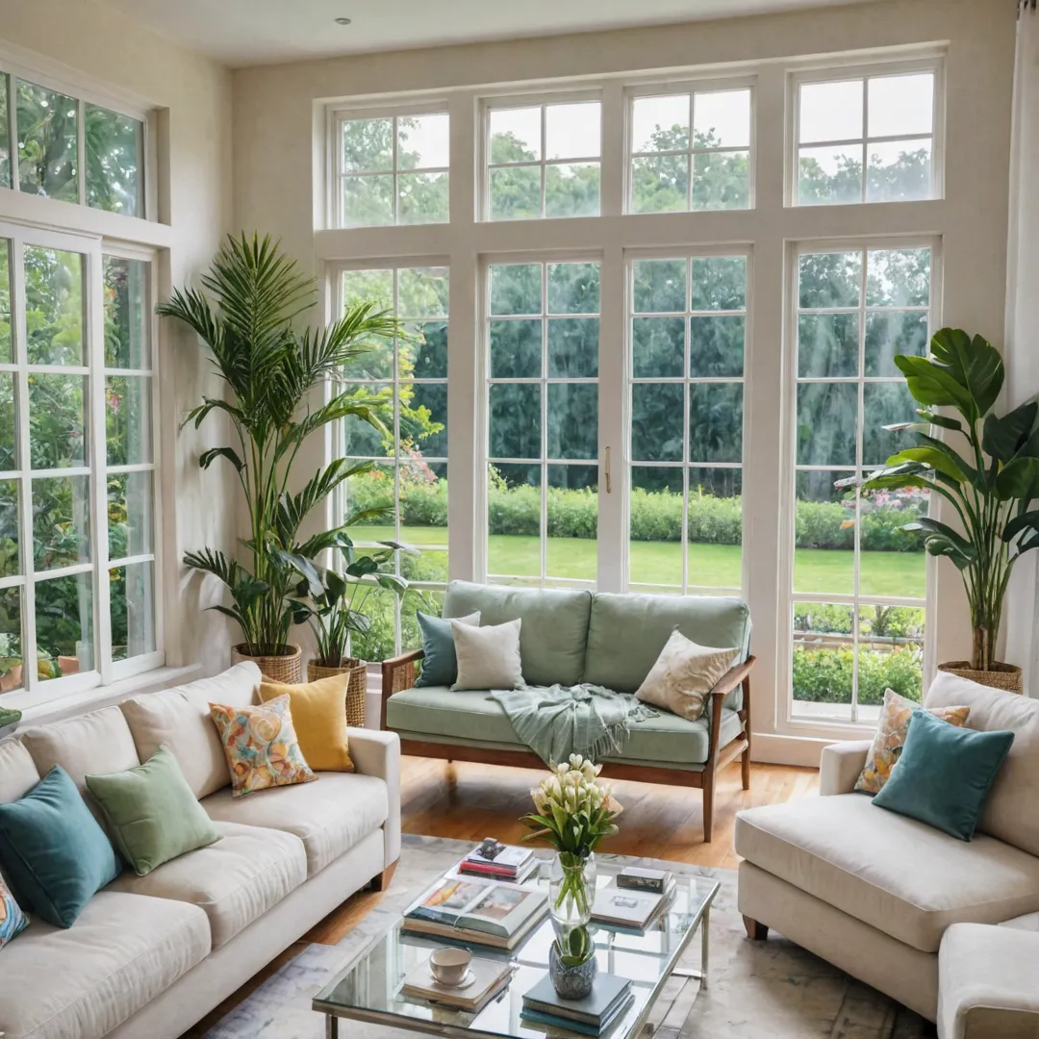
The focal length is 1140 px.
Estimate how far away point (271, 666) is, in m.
5.730
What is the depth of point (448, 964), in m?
2.752
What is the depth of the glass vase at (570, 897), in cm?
285.0
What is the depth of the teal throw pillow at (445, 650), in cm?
514.8
